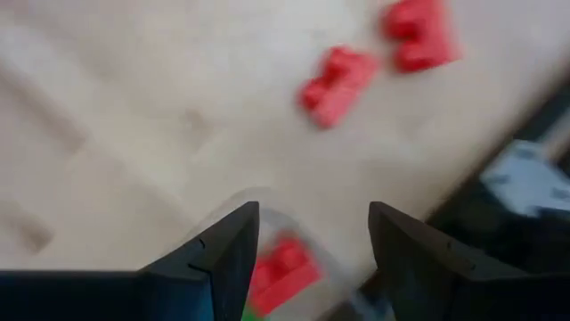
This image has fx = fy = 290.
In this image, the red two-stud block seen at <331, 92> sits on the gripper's right.
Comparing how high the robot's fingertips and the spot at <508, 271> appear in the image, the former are higher.
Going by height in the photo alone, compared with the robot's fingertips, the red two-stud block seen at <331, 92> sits higher.
